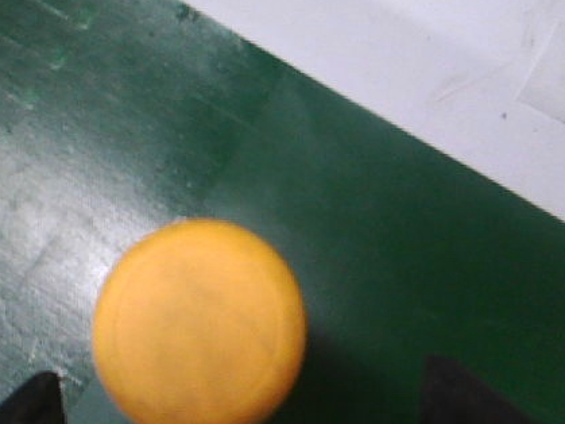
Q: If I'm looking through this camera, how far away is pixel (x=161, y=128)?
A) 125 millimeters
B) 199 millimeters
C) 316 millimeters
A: B
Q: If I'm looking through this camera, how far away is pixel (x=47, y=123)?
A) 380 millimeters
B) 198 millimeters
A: B
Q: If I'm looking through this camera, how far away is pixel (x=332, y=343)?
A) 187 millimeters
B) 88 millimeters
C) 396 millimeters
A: A
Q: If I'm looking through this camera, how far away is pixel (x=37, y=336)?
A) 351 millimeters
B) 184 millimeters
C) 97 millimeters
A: B
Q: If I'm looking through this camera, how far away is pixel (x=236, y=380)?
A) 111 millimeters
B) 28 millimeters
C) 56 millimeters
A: A
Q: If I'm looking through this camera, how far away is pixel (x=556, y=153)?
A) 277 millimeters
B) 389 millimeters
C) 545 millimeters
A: A
